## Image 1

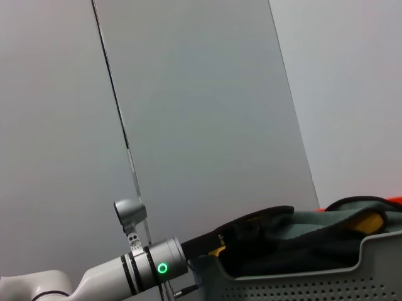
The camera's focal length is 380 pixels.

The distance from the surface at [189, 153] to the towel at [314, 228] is 35 cm.
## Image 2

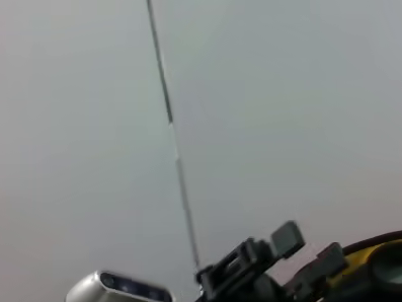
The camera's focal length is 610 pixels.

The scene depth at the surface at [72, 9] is 84 cm.
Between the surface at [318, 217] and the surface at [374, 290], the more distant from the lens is the surface at [318, 217].
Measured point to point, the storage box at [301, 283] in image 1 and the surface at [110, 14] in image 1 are 67 cm apart.
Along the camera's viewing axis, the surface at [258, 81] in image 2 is 86 cm out.
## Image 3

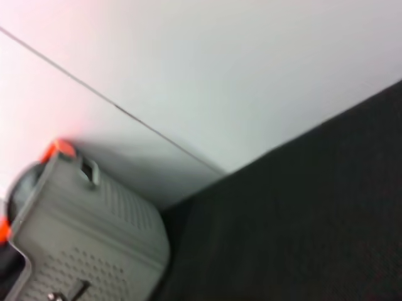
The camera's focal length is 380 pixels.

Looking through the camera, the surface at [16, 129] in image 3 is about 64 cm away.
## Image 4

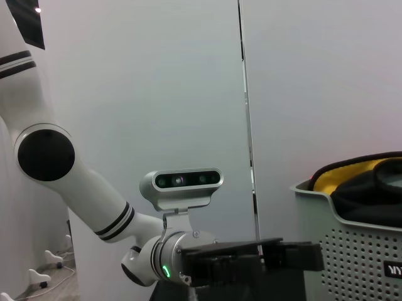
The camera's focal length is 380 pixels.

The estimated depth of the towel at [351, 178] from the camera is 58 cm.
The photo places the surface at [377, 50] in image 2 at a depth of 87 cm.
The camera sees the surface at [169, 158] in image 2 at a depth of 84 cm.
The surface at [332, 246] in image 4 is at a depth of 55 cm.
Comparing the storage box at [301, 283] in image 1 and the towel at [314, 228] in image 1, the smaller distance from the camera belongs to the storage box.
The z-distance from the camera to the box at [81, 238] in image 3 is 46 cm.
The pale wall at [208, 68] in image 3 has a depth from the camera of 49 cm.
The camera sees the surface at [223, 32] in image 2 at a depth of 85 cm.
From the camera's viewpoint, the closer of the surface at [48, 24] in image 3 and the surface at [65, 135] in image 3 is the surface at [48, 24] in image 3.
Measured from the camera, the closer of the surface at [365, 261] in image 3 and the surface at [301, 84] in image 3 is the surface at [365, 261] in image 3.
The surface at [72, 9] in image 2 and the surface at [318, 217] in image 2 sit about 44 cm from each other.
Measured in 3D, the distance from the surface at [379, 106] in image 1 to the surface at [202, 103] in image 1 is 37 cm.
